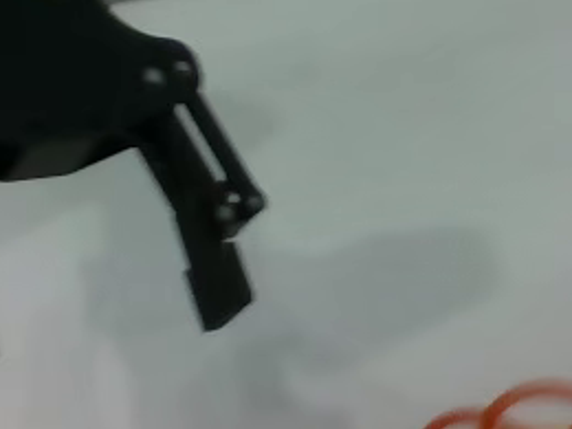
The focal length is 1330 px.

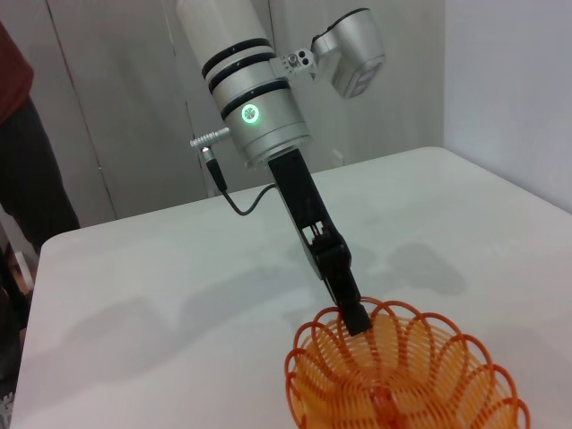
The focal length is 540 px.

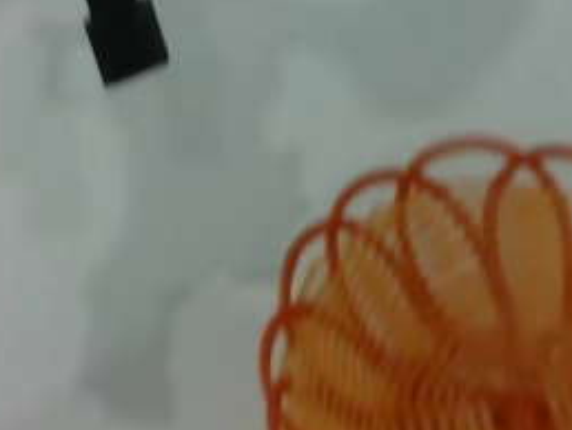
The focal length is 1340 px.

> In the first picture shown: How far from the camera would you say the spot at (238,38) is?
Around 699 mm.
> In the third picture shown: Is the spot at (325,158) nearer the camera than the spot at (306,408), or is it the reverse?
The spot at (306,408).
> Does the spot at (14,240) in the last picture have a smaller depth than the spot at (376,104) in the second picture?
Yes.
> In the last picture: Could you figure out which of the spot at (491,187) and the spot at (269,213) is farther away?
The spot at (269,213).
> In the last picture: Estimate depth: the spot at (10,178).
Around 449 mm.
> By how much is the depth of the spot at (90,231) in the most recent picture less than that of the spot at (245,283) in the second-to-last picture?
148 mm.
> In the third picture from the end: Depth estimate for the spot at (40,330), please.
Around 502 mm.
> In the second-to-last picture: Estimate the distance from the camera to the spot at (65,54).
Around 1775 mm.
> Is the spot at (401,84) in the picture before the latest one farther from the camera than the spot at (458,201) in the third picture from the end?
Yes.
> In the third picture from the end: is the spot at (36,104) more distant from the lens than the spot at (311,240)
No.
